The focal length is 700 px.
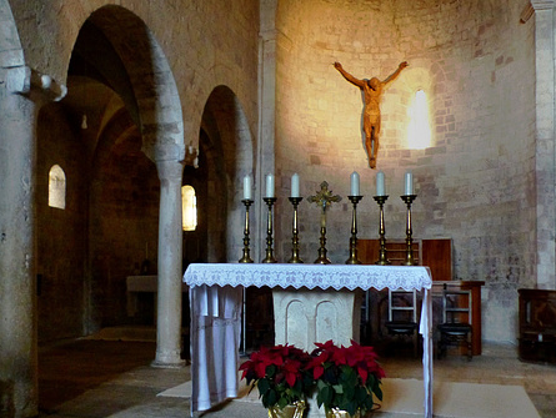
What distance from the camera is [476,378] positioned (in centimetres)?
868

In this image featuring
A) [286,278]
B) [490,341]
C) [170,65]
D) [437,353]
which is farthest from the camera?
[490,341]

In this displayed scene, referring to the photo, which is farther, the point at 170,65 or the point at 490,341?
the point at 490,341

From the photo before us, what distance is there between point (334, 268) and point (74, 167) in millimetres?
10548

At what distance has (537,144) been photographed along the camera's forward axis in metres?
11.4

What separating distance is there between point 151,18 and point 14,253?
13.0 ft

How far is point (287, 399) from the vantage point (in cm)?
524

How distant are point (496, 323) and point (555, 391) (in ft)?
16.1

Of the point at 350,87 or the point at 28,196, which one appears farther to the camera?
the point at 350,87

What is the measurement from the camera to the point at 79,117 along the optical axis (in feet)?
47.8

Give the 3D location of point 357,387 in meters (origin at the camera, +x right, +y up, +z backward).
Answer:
(0.58, -1.29, -5.11)

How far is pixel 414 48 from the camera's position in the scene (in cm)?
1478

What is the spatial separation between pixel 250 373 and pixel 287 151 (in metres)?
8.71

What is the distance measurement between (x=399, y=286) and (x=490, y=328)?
8376mm

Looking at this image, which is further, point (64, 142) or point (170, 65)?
point (64, 142)

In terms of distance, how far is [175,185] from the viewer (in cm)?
970

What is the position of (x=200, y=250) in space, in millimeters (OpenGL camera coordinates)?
(-1864, -988, -16744)

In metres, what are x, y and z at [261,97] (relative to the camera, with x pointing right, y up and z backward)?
(-0.31, 2.10, -13.10)

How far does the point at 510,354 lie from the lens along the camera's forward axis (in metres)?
11.2

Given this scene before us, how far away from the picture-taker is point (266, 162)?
13060 mm

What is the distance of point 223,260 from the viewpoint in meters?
14.1

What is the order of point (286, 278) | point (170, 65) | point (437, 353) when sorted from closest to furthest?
point (286, 278)
point (170, 65)
point (437, 353)

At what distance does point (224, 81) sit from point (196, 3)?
1.56 meters
